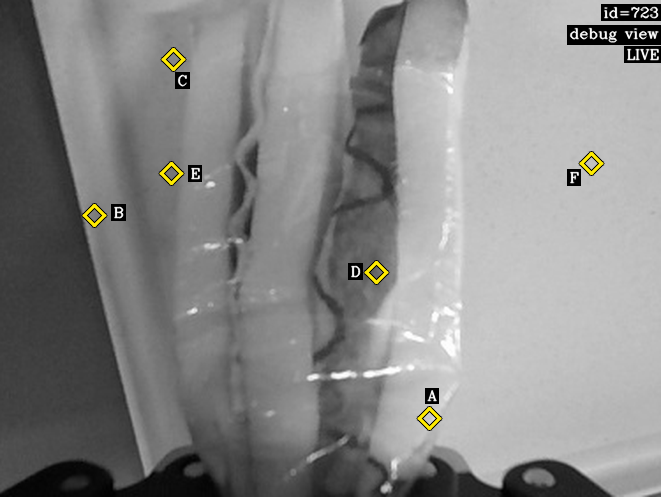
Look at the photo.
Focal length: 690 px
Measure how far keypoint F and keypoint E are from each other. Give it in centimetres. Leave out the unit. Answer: 11.8
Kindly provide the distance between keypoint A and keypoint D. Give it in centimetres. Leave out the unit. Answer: 2.3
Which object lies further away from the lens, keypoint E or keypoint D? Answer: keypoint E
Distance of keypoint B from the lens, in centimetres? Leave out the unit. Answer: 17.0
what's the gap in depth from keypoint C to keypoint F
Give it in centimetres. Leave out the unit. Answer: 4.3
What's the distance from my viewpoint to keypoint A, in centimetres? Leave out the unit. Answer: 10.4
